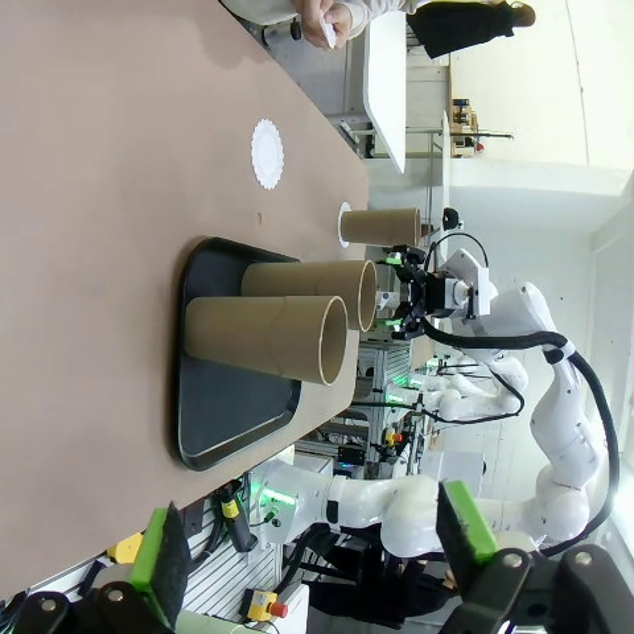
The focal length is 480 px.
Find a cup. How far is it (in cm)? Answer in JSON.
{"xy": [292, 337], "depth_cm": 42.7}
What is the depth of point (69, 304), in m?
0.34
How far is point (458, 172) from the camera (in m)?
3.73
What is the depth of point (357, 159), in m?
1.04
